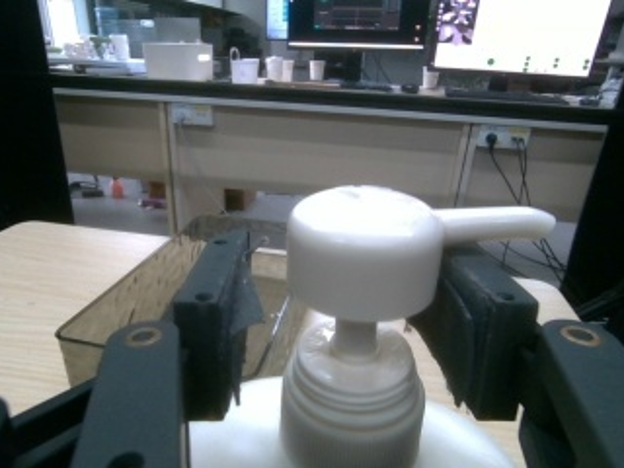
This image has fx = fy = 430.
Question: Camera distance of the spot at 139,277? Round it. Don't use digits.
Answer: thirty-nine centimetres

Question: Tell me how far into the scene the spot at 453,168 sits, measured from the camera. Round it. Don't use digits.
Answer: one hundred sixty-three centimetres

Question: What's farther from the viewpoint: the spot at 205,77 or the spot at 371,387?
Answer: the spot at 205,77

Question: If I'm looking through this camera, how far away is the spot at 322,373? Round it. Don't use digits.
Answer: eight centimetres

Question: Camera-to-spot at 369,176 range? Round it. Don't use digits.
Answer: one hundred sixty-nine centimetres

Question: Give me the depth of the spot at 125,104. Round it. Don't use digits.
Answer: one hundred seventy-three centimetres

